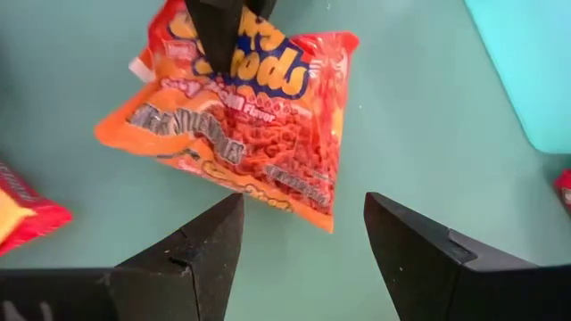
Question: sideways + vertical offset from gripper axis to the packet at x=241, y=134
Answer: 28 millimetres to the left, 24 millimetres up

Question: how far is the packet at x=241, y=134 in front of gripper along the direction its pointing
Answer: 19 millimetres

